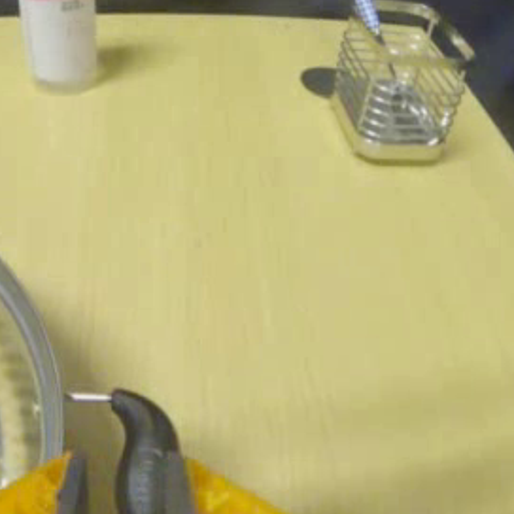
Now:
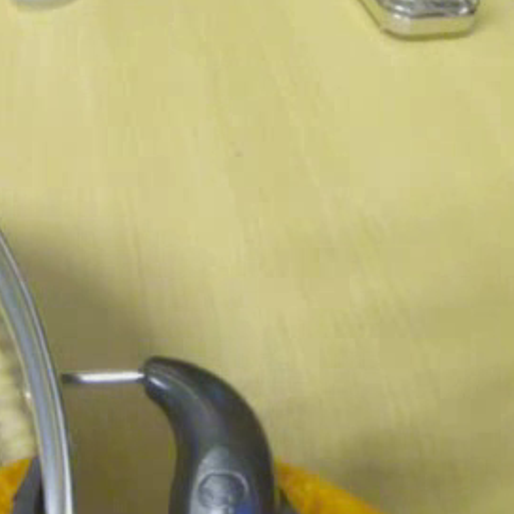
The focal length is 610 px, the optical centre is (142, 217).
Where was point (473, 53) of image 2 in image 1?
[436, 183]
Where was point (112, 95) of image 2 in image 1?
[97, 177]
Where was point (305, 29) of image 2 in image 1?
[286, 144]
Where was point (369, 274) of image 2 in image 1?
[284, 362]
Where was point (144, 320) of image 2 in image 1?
[75, 371]
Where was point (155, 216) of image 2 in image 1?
[107, 285]
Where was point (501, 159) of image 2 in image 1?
[436, 276]
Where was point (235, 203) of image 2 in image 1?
[179, 284]
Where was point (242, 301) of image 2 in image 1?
[164, 368]
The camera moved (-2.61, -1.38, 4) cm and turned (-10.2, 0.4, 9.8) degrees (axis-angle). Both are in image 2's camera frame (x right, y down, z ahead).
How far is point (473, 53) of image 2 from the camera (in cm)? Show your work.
Same point in image 1: (436, 183)
Lens distortion: too large to triangulate
Depth ≈ 35.4 cm
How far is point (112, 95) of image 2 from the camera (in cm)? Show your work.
Same point in image 1: (97, 177)
Lens distortion: too large to triangulate
Depth ≈ 36.5 cm
